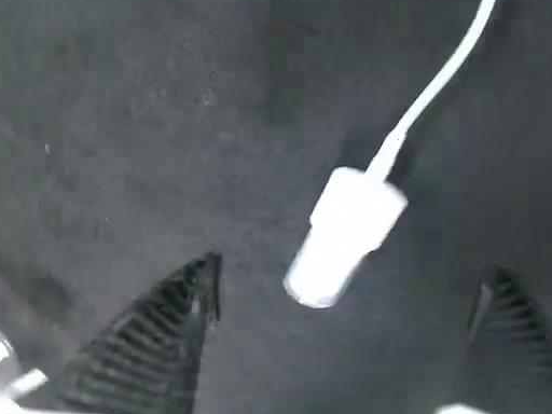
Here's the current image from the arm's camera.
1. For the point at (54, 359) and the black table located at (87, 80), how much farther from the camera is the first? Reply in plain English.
With the black table located at (87, 80) set to zero depth, the point at (54, 359) sits at 3.6 cm.
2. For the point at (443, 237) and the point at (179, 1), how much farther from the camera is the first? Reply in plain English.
With the point at (179, 1) set to zero depth, the point at (443, 237) sits at 2.3 cm.
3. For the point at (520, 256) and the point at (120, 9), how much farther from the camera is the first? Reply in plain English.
With the point at (120, 9) set to zero depth, the point at (520, 256) sits at 2.3 cm.
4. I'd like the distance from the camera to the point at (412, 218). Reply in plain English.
The distance between the camera and the point at (412, 218) comes out to 15.7 cm.
